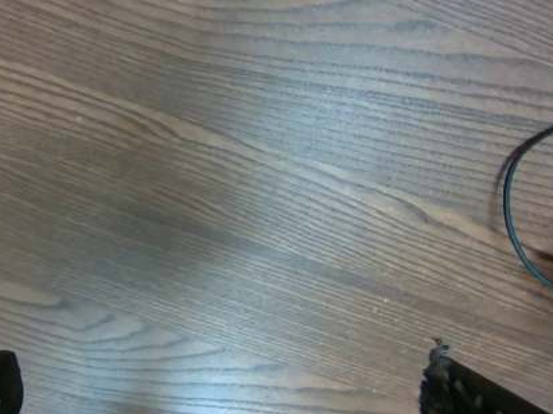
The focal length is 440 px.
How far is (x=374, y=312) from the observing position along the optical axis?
360 millimetres

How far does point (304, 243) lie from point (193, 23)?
181 millimetres

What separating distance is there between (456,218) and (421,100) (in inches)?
3.74

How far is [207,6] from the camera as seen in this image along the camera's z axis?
1.001 ft

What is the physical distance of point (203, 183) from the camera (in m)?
0.33

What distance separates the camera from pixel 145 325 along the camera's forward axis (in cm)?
33.8

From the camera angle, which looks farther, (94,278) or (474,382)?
(94,278)

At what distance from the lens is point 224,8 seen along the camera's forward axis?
0.31m

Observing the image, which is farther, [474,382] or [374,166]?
[374,166]

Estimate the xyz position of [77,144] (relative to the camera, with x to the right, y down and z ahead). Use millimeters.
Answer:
(-147, -46, 308)

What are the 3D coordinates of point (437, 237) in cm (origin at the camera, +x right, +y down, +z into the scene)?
(12.4, 2.4, 35.5)

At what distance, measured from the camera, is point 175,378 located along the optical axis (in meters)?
0.35

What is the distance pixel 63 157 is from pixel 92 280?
96 mm

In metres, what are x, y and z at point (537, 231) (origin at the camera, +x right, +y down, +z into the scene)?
(0.202, 0.020, 0.364)

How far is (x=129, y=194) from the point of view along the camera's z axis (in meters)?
0.32

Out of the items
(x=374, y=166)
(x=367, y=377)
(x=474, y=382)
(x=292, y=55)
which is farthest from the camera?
(x=367, y=377)

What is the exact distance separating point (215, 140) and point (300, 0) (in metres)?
0.11

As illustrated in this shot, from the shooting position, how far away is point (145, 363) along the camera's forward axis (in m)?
0.34

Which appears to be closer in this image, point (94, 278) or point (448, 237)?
point (94, 278)

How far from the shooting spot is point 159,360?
34.4 cm

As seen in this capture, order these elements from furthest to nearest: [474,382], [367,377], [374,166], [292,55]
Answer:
1. [367,377]
2. [374,166]
3. [292,55]
4. [474,382]

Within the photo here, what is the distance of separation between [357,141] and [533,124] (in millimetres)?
133

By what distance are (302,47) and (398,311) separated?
21.7cm
